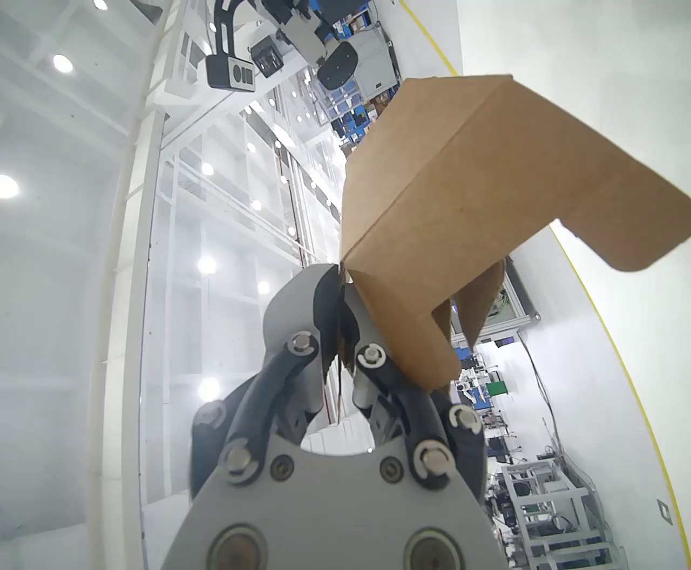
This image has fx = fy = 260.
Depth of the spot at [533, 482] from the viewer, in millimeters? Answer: 3216 mm.
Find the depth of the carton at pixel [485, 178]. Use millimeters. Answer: 79 mm.
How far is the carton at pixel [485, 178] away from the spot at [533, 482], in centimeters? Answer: 485.0 cm.
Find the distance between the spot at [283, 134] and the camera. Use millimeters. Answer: 7841 mm.
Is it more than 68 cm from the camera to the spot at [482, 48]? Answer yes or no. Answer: No.
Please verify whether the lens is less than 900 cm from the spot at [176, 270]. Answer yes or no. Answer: Yes.
